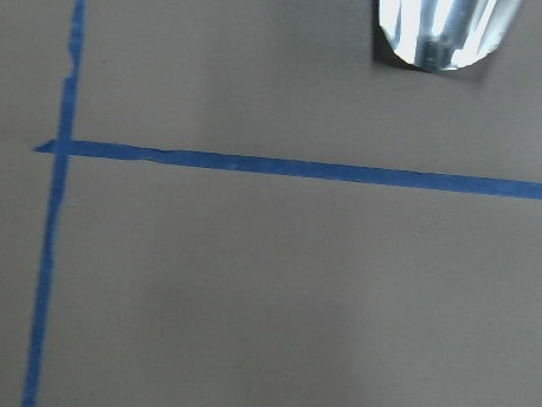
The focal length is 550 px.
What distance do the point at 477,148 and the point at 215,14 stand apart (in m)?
0.185

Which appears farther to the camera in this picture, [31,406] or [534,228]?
[31,406]

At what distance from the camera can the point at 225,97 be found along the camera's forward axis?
1.149 feet

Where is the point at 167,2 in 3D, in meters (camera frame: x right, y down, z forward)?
(-0.067, -0.130, 0.356)

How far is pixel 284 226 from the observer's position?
344 millimetres

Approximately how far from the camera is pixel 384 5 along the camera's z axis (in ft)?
1.053

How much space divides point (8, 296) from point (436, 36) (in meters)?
0.318

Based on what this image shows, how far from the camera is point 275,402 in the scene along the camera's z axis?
345mm

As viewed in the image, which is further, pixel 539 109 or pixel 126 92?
pixel 126 92

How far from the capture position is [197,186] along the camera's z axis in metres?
0.353

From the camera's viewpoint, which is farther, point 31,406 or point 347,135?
point 31,406

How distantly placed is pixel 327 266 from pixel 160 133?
0.448 feet

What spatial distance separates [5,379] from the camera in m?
0.372

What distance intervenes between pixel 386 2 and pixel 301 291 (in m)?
0.184

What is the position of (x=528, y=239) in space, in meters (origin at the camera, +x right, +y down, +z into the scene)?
(0.155, 0.022, 0.322)

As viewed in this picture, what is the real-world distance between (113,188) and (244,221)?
3.48 inches

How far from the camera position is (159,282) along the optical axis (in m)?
0.357

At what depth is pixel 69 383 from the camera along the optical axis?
0.365 metres

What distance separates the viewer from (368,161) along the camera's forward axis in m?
0.336

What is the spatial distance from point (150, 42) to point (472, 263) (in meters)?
0.247

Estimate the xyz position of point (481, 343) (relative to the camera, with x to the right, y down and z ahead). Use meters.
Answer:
(0.127, 0.085, 0.326)
